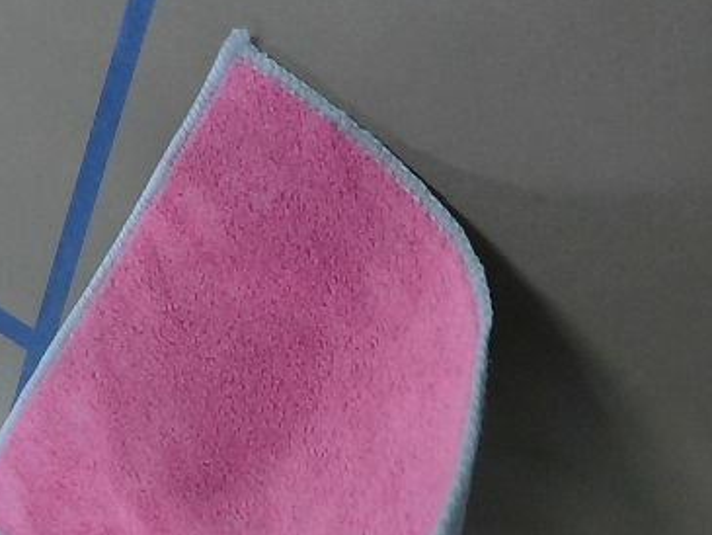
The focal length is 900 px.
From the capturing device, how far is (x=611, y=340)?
26.3 centimetres

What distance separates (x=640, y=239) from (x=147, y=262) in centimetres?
16.3

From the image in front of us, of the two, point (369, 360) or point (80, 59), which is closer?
point (369, 360)

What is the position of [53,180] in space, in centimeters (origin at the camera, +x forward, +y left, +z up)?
(32.8, 11.2, 3.2)

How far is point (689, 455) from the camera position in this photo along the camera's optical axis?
261mm

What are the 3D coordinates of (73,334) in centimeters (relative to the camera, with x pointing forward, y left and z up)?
(33.5, 10.7, -2.5)

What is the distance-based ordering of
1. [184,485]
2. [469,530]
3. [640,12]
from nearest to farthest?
[640,12] → [469,530] → [184,485]

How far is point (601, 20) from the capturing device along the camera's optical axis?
0.804 ft

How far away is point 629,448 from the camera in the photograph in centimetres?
26.7

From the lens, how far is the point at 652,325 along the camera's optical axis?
25.7 centimetres

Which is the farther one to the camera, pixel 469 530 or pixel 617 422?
pixel 469 530

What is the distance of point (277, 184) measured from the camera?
11.37 inches

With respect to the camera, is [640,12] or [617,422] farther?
[617,422]

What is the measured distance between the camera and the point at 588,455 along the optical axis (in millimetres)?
272

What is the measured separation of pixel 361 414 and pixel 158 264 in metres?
0.088

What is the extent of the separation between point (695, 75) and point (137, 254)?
7.39 inches

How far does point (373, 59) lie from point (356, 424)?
114mm

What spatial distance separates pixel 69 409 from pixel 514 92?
0.669ft

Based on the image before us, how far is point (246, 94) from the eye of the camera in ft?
0.948

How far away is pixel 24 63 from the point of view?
0.322 m

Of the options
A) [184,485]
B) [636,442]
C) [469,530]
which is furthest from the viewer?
[184,485]

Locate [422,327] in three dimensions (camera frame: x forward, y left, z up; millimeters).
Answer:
(275, -20, -18)

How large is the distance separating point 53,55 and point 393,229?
0.141 metres
